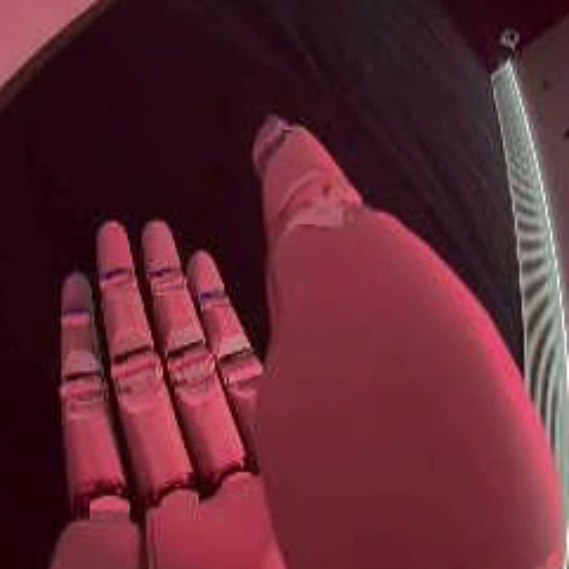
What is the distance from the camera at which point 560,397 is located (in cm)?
118.0

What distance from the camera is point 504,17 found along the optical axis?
189.9 centimetres

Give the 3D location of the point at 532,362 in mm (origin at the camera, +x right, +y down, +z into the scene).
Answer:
(1304, 336, 1353)

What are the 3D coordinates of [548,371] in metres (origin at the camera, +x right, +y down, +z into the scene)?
(1.355, 0.368, 1.271)

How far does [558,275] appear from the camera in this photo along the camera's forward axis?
1.394m

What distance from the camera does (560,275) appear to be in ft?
4.518

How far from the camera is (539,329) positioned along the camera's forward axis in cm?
138.6

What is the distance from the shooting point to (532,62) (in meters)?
1.887

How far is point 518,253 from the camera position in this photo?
1632mm

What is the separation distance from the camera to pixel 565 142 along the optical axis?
1511 mm

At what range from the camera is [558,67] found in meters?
1.641
